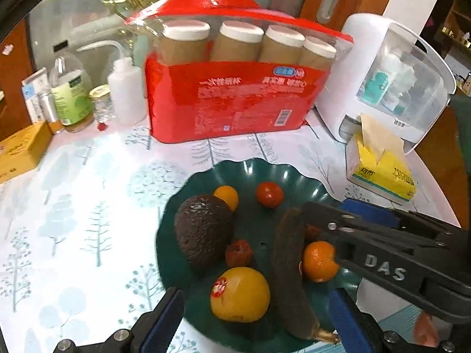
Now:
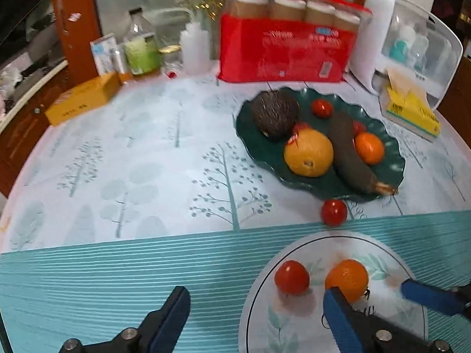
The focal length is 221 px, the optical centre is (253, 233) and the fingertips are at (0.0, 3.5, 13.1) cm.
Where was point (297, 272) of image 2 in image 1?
out of view
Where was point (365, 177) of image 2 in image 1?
[306, 327]
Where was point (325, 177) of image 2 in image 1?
[260, 321]
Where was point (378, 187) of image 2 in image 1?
[319, 337]
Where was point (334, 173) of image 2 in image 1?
[272, 312]
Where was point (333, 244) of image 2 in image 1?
out of view
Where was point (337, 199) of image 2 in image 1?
out of view
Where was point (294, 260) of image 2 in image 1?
out of view
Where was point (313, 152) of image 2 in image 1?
[242, 307]
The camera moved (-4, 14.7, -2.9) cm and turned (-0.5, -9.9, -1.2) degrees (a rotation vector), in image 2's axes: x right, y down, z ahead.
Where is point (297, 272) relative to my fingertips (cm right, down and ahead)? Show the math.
Same point in image 1: out of view, so can't triangulate
Depth ≈ 17.3 cm
Right of the camera = (x − centre x) × depth ÷ focal length = (297 − 253) × 17.3 ÷ 221 = 3.4 cm
Down from the camera = (y − centre y) × depth ÷ focal length = (272 − 233) × 17.3 ÷ 221 = 3.1 cm
From the fingertips = (right, down, depth) − fingertips = (3.4, 3.1, 17.3) − (0.0, 3.5, 13.1) = (3.4, -0.4, 4.2) cm
Between the fingers? no
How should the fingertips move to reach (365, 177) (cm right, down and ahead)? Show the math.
Same point in image 1: (306, 327)
Lens distortion: too large to triangulate
Depth ≈ 20.9 cm
Right of the camera ≈ 11.9 cm
Down from the camera ≈ -6.0 cm
From the fingertips = (right, down, depth) − fingertips = (11.9, -6.0, 20.9) − (0.0, 3.5, 13.1) = (11.9, -9.5, 7.8) cm
Between the fingers? no
